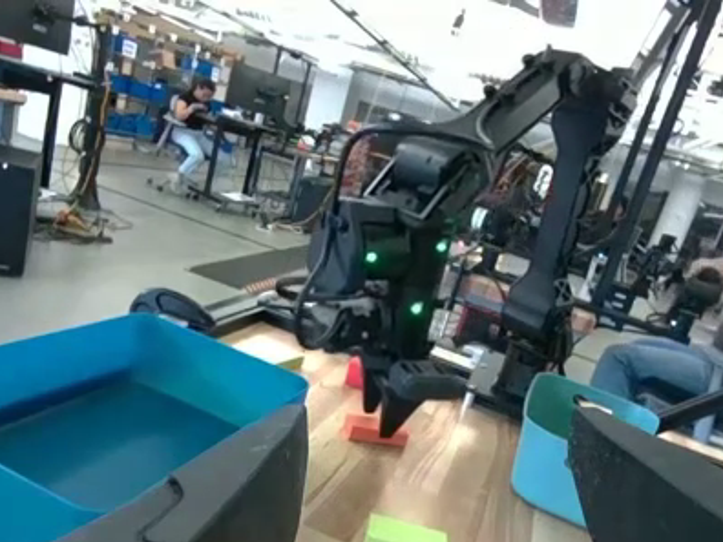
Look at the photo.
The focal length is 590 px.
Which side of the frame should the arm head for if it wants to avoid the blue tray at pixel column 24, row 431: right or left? Right.
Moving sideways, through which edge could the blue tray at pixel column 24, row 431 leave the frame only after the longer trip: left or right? Right.
